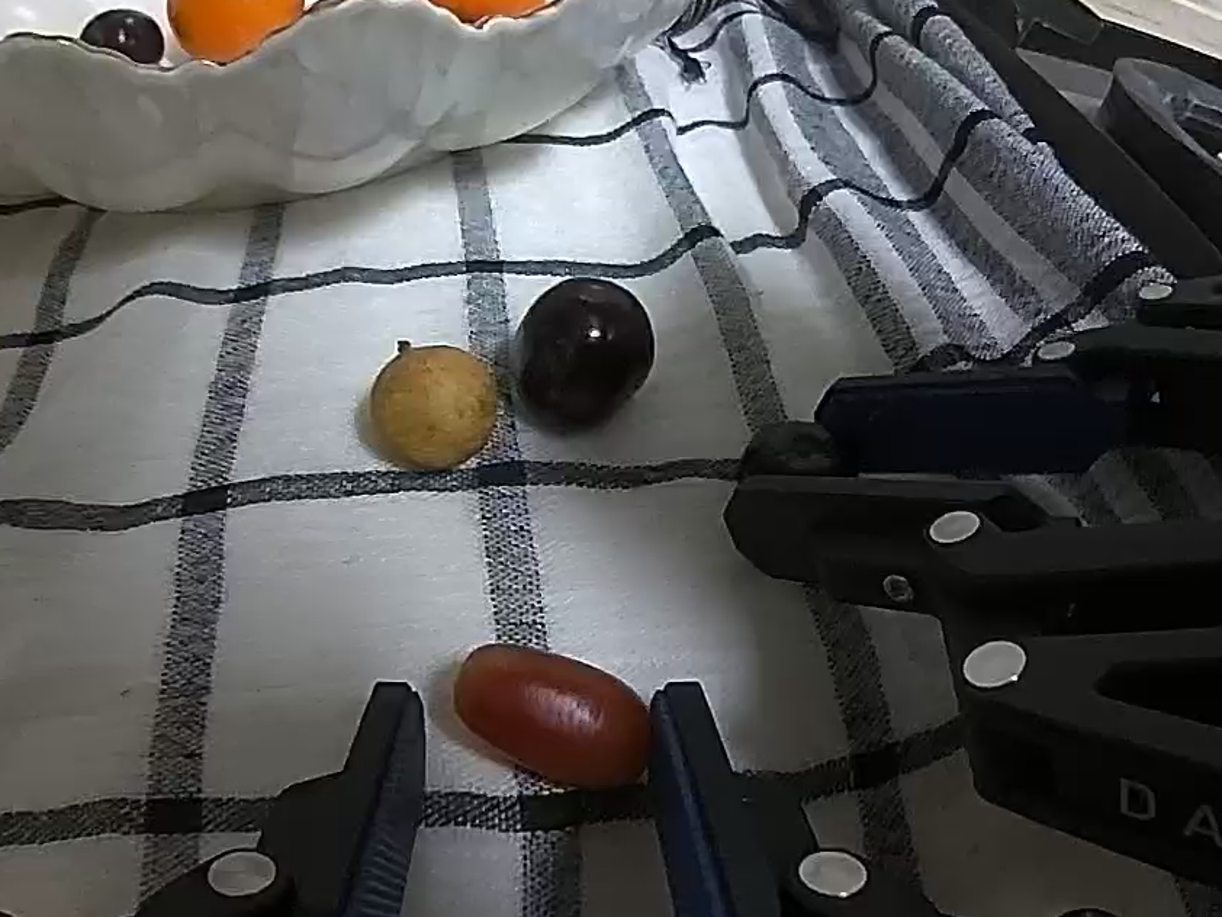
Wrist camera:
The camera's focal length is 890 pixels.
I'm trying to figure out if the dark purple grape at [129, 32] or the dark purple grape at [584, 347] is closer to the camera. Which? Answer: dark purple grape at [584, 347]
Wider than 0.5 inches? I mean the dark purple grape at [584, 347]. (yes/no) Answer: yes
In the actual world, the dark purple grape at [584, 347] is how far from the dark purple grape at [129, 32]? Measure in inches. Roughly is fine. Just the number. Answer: 8
